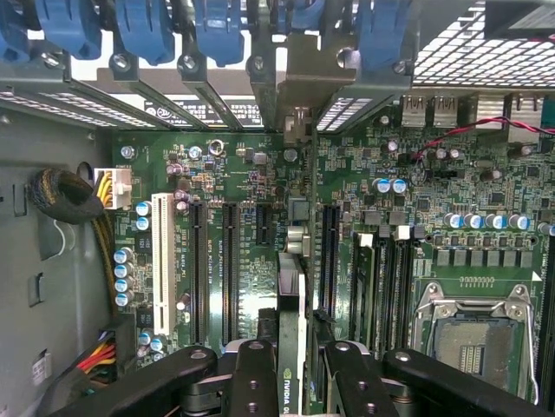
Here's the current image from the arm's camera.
(1) What's the range from the camera to pixel (404, 356)? [cm] Answer in a sentence.
Solution: The camera depth at pixel (404, 356) is 9.7 cm.
(2) What's the range from the camera to pixel (323, 36)? [cm] Answer in a sentence.
Solution: The camera depth at pixel (323, 36) is 9.4 cm.
(3) What's the range from the camera to pixel (519, 245)? [cm] Answer in a sentence.
Solution: The camera depth at pixel (519, 245) is 21.2 cm.
(4) What's the range from the camera to pixel (91, 73)? [cm] Answer in a sentence.
Solution: The camera depth at pixel (91, 73) is 10.4 cm.
(5) What's the range from the camera to pixel (123, 299)? [cm] Answer in a sentence.
Solution: The camera depth at pixel (123, 299) is 21.2 cm.
(6) What's the range from the camera to pixel (107, 117)? [cm] Answer in a sentence.
Solution: The camera depth at pixel (107, 117) is 16.6 cm.
(7) Estimate the distance between the camera and pixel (197, 41). [cm] Answer in a sentence.
Solution: Pixel (197, 41) sits 8.8 cm from the camera.
(8) Compute the norm of the vector from pixel (404, 356) to pixel (197, 41). [cm] Answer in a sentence.
Solution: The distance separating pixel (404, 356) and pixel (197, 41) is roughly 10.4 cm.
